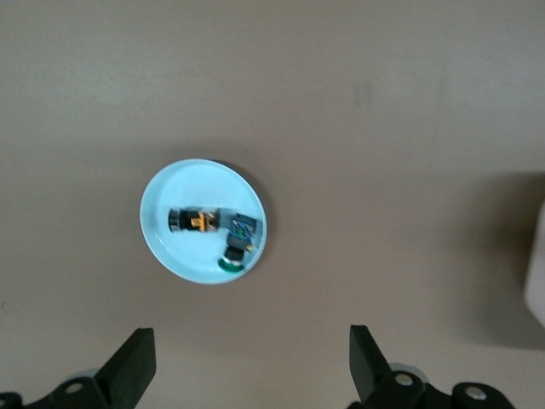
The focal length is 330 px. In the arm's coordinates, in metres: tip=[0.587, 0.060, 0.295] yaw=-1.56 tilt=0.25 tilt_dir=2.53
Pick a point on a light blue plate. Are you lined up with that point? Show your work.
Light blue plate: pixel (192, 182)
Where the gripper would land: (299, 190)
Error right in the image ~ -0.151 m
Error up in the image ~ 0.010 m
Image right, in the arm's axes = (cos(yaw), sin(yaw)) = (cos(-1.56), sin(-1.56)) = (0.011, -1.000)
Image up, in the arm's axes = (-sin(yaw), cos(yaw)) = (1.000, 0.011)
Move = error right * image right + error up * image up = -0.151 * (0.011, -1.000) + 0.010 * (1.000, 0.011) = (0.008, 0.151) m
Goal = tip + move = (0.587, 0.060) + (0.008, 0.151) = (0.595, 0.211) m
Distance to move = sqrt(0.008**2 + 0.151**2) = 0.151 m
Lined up (within 0.02 m)? 0.151 >= 0.02, so no
